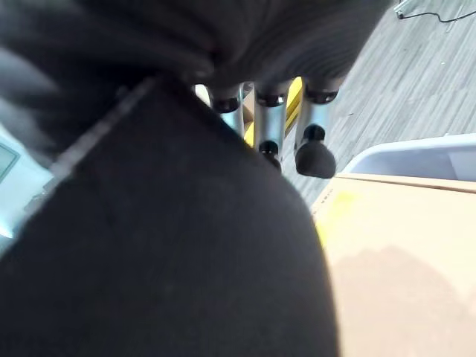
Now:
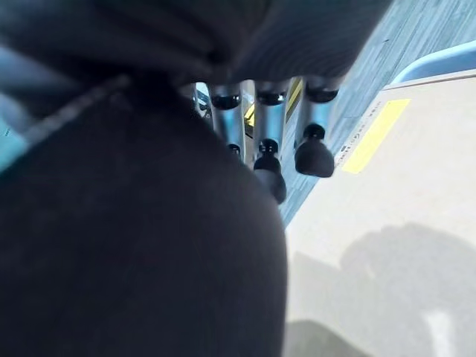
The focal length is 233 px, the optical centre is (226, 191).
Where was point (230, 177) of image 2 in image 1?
moved
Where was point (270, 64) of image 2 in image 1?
on the gripper
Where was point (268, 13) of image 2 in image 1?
on the gripper
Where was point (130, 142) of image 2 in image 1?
moved
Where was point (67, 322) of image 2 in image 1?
on the gripper
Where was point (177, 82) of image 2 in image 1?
on the gripper
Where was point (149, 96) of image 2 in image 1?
moved
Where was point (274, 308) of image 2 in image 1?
on the gripper
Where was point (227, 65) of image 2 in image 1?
on the gripper
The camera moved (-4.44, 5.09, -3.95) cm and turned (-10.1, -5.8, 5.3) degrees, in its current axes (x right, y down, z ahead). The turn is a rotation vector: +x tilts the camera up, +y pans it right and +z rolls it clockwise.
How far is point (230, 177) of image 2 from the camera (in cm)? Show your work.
Match in image 1: it moved, so can't triangulate
Depth ≈ 6.4 cm
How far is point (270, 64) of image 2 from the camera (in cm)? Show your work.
Match in image 1: it moves with the camera, so can't triangulate
Depth ≈ 7.7 cm
